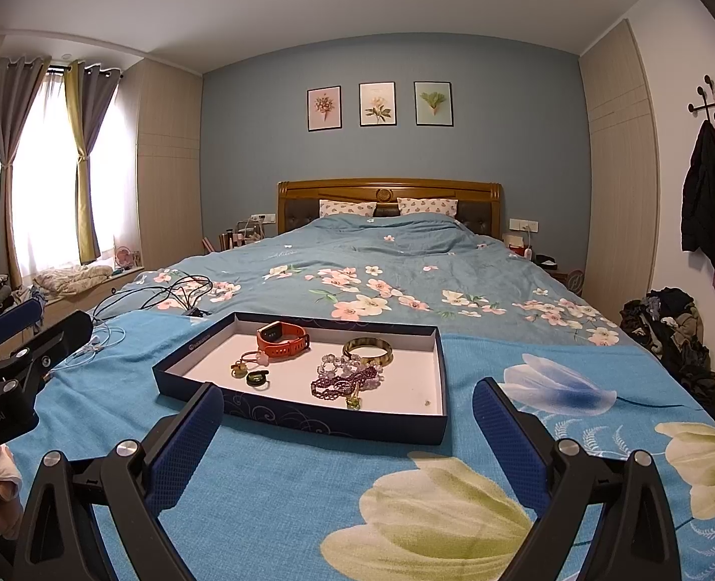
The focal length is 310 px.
Would you say the spot at pixel (x=255, y=257) is behind the spot at pixel (x=532, y=214), depth-wise, from the camera's view?
1: Yes
2: No
Answer: 2: No
Please tell me the depth of the spot at pixel (x=288, y=298) as seen from the camera.
1: 1.5 ft
2: 2.3 ft
Answer: 2: 2.3 ft
Could you estimate how far the spot at pixel (x=359, y=148) is from the camera?
1: 14.5 ft
2: 7.5 ft
Answer: 2: 7.5 ft
Where along the depth axis is the spot at pixel (x=217, y=237), counting from the camera?
1: 25.4 ft
2: 9.2 ft
3: 13.0 ft
4: 18.2 ft
Answer: 2: 9.2 ft
So how far is the spot at pixel (x=532, y=214) from the spot at pixel (x=359, y=148)?
1: 3.0 ft
2: 4.8 ft
3: 1.9 ft
Answer: 2: 4.8 ft
How far from the camera would you say the spot at pixel (x=257, y=105) is?
1: 16.5 ft
2: 7.7 ft
Answer: 2: 7.7 ft
